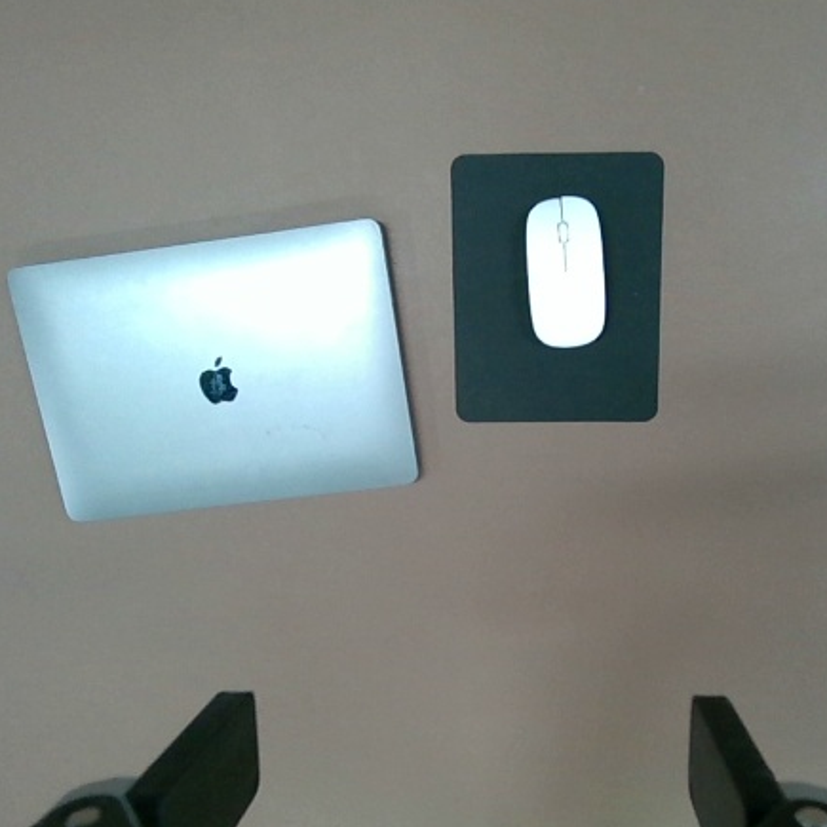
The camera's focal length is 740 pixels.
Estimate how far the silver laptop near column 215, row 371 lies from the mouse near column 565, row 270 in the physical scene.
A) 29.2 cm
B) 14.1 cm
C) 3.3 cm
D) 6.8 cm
A
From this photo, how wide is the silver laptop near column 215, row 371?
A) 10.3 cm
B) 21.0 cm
B
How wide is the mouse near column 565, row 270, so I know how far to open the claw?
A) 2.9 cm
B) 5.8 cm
B
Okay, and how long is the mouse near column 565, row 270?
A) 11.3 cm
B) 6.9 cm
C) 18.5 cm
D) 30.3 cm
A
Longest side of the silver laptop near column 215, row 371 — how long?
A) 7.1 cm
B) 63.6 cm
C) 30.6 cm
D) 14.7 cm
C
